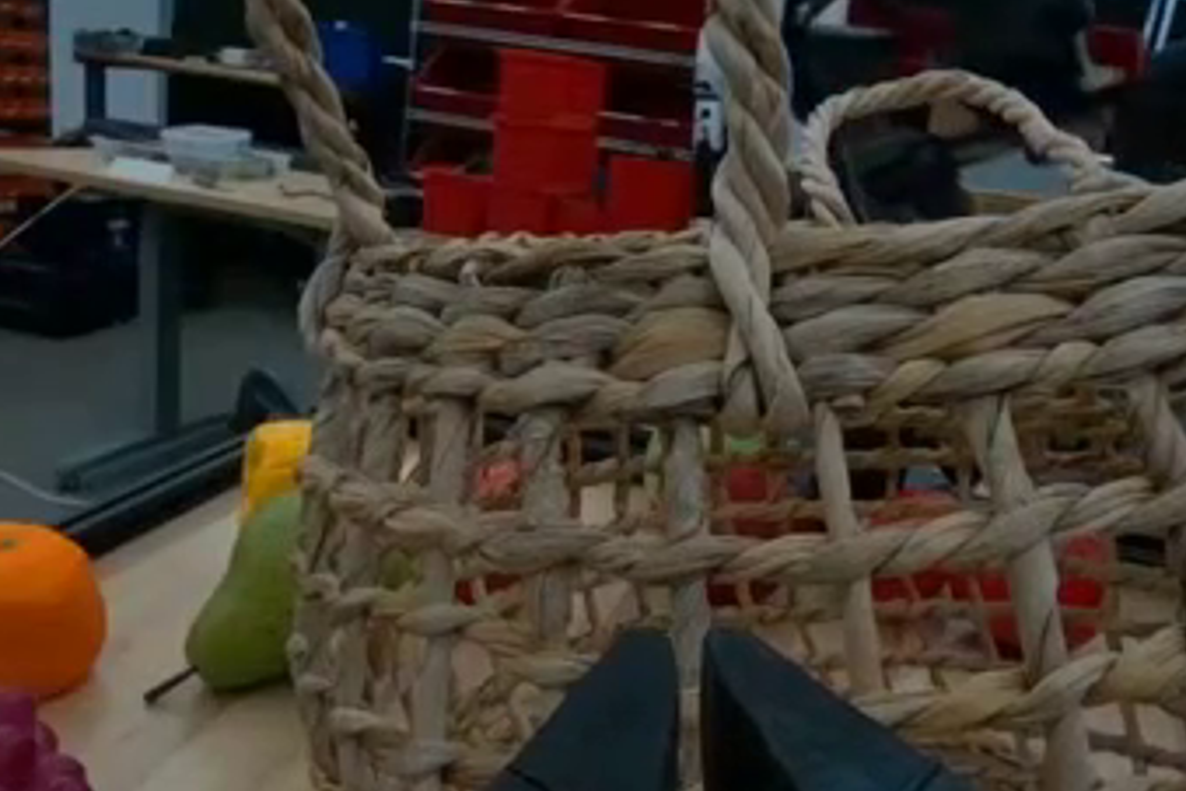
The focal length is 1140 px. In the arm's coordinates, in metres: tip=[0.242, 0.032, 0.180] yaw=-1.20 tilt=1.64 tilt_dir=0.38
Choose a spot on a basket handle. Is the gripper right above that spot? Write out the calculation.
Basket handle: pixel (278, 15)
Spot straight below the gripper: below the picture
Gap right in the picture ≈ -0.085 m
Gap up in the picture ≈ 0.136 m
Picture right, in the arm's axes = (cos(yaw), sin(yaw)) = (cos(-1.20), sin(-1.20)) = (0.362, -0.932)
Picture up, in the arm's axes = (-sin(yaw), cos(yaw)) = (0.932, 0.362)
Move = gap right × picture right + gap up × picture up = -0.085 × (0.362, -0.932) + 0.136 × (0.932, 0.362) = (0.096, 0.128) m
Target = tip + move = (0.242, 0.032) + (0.096, 0.128) = (0.338, 0.160) m
Distance to move = √(0.096² + 0.128²) = 0.160 m
Lined up (within 0.02 m)? 0.160 ≥ 0.02, so no
